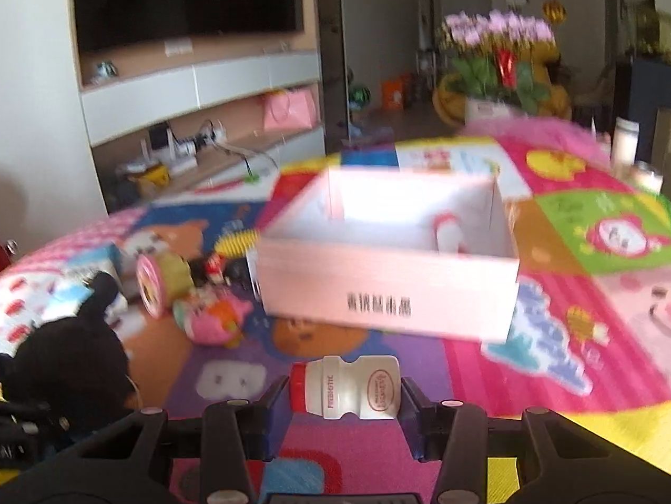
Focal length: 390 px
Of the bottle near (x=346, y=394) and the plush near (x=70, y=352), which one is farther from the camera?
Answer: The plush lies farther out.
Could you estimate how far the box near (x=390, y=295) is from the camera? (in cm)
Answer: Somewhere near 28.2 centimetres.
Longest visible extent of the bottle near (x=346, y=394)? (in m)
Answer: Estimated 0.031 metres.
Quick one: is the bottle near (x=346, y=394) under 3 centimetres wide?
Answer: Yep.
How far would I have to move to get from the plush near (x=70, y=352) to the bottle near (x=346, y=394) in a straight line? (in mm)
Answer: Approximately 157 millimetres.
